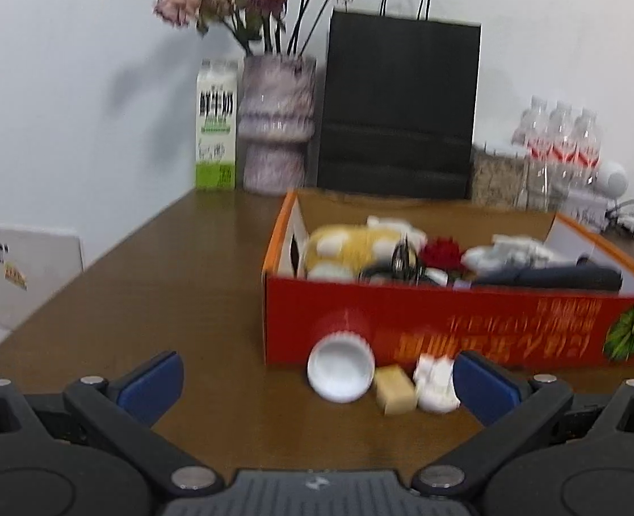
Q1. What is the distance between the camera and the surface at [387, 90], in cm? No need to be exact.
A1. 65 centimeters

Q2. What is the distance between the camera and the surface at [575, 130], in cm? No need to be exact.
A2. 72 centimeters

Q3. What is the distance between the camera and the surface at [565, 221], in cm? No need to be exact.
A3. 44 centimeters

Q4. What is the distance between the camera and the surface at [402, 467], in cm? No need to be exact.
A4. 21 centimeters

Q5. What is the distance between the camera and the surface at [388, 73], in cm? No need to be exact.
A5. 64 centimeters

